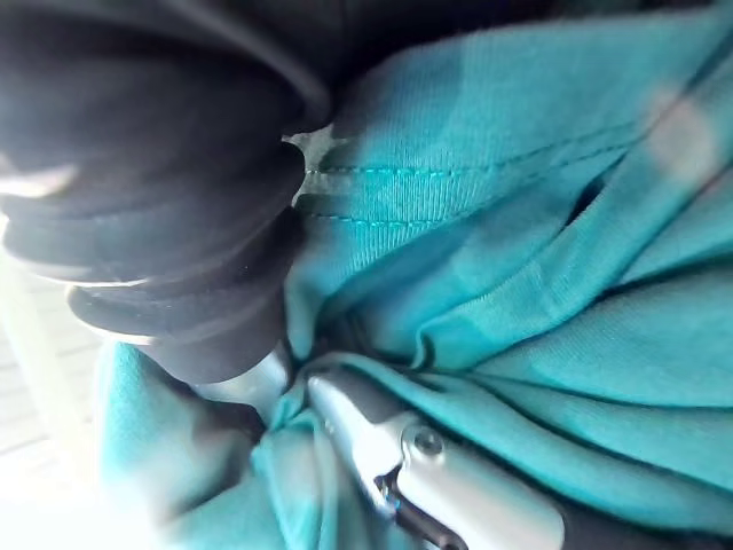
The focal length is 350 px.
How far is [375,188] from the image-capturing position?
6.2 cm

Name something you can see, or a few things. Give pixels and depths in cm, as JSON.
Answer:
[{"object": "folds", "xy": [540, 287], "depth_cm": 6.2}]

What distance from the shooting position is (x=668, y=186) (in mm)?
53

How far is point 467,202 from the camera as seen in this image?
60mm

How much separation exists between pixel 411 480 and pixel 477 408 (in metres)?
0.019

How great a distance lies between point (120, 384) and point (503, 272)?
87 mm

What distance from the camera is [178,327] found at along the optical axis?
0.201 ft

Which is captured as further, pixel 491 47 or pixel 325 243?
pixel 325 243

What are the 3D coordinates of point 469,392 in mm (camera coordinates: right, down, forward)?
(23, 22, 73)

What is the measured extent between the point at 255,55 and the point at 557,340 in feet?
0.225

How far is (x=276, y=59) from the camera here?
4.6 cm

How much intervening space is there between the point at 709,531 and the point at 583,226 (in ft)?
0.200

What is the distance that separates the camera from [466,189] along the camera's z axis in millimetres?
58

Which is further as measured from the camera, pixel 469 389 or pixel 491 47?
pixel 469 389

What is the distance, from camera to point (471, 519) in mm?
62

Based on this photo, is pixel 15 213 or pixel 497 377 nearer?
pixel 15 213

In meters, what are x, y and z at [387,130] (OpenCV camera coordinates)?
(0.005, -0.026, 0.058)

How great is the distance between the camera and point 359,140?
60 mm
